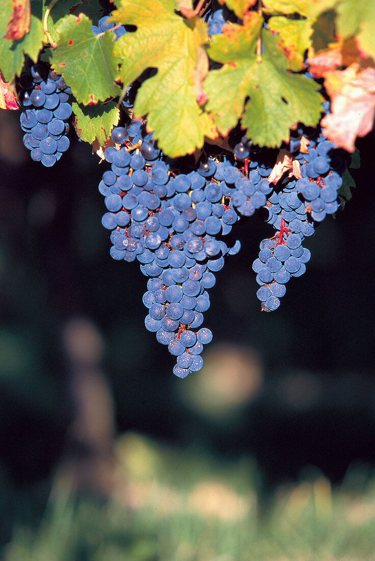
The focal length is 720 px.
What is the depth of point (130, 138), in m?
0.588
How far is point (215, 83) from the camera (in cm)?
49.8
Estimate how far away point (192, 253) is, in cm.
60.4
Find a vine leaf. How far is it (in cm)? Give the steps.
Location: (257, 85)
Opposite edges: (220, 35), (289, 137)
Apparent size = √((289 - 220)² + (137 - 35)²) = 123 px
True size ≈ 8.7 cm
Distance from the camera = focal length × true size / apparent size = 720 × 8.7 / 123 = 50.9 cm
